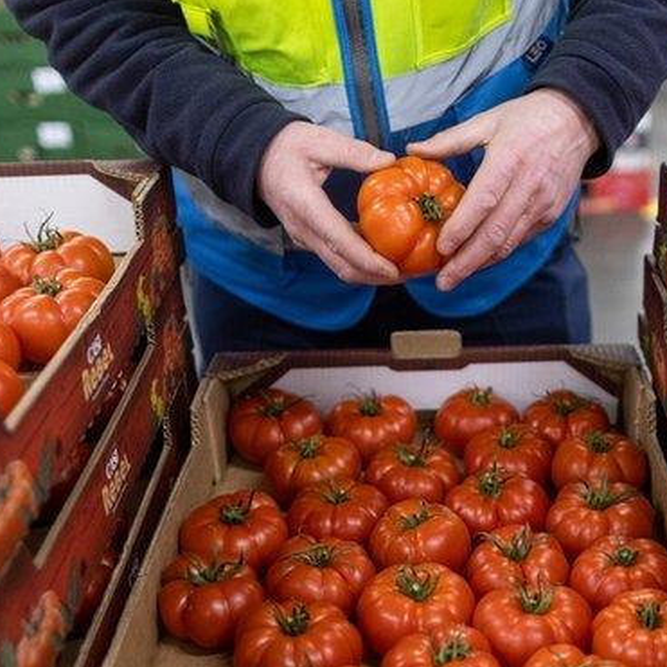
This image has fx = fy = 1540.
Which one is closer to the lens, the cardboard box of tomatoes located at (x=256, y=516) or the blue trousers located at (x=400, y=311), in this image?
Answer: The cardboard box of tomatoes, by the look of it.
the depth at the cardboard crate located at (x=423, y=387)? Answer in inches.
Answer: About 44.7 in.
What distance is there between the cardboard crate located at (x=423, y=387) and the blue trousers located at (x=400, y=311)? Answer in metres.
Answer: It's about 0.070 m.
